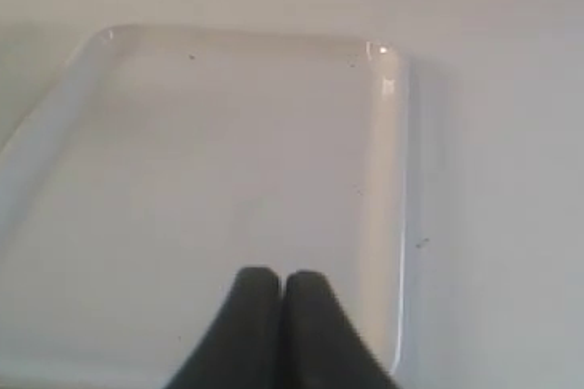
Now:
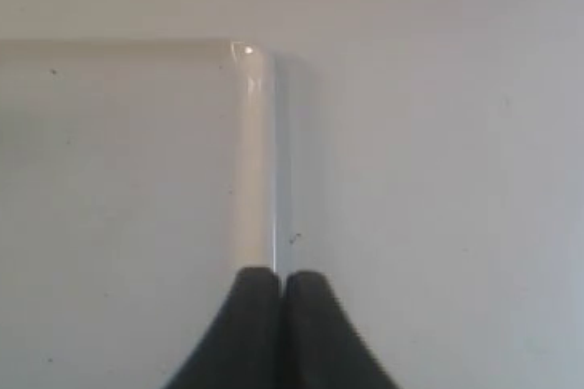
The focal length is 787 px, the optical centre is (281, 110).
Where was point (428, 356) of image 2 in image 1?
[559, 379]
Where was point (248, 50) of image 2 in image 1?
[383, 50]
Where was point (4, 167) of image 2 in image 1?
[142, 146]
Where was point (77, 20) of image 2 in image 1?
[215, 9]
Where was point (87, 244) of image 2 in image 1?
[217, 228]
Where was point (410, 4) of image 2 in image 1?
[553, 13]
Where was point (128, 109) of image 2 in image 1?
[261, 100]
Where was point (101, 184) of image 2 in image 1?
[233, 171]
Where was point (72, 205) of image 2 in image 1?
[205, 189]
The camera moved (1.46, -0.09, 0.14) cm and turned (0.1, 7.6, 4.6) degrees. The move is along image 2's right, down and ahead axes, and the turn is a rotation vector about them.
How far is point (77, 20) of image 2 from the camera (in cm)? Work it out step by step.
Match in image 1: (215, 9)
Lens distortion: small
Without the rotation = (215, 9) rotated by (-0.1, -7.6, -4.6) degrees = (100, 18)
Parallax in x = 100 - 77 = 23 px
Pixels from centre = 100 - 281 = -181 px
Depth = (focal length * move right - pixels from centre * move ahead) / parallax = (787 * 1.46 - (-181) * 0.14) / 23 = (1149.02 - (-25.34)) / 23 = 1174.36 / 23 = 51.1 cm
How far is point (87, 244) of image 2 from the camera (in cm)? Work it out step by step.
Match in image 1: (217, 228)
Lens distortion: small
Without the rotation = (217, 228) rotated by (-0.1, -7.6, -4.6) degrees = (120, 241)
Parallax in x = 120 - 87 = 33 px
Pixels from centre = 120 - 281 = -161 px
Depth = (focal length * move right - pixels from centre * move ahead) / parallax = (787 * 1.46 - (-161) * 0.14) / 33 = (1149.02 - (-22.54)) / 33 = 1171.56 / 33 = 35.5 cm
